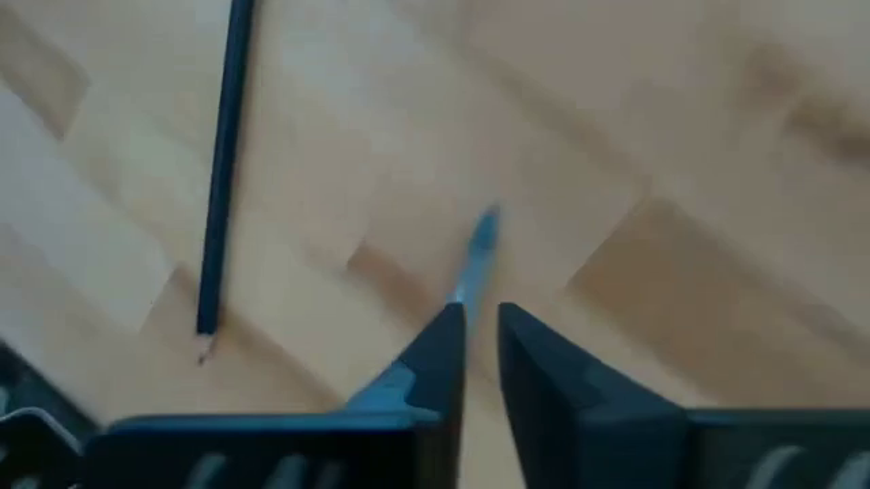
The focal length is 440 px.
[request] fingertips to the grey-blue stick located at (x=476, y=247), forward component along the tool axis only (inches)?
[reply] ~1.6 inches
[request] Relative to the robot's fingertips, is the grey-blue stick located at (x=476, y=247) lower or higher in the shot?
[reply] Higher
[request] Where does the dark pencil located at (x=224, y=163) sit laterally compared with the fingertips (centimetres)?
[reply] Left: 9.0 centimetres
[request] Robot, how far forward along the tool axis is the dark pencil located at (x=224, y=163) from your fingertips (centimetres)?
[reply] ~6.4 centimetres
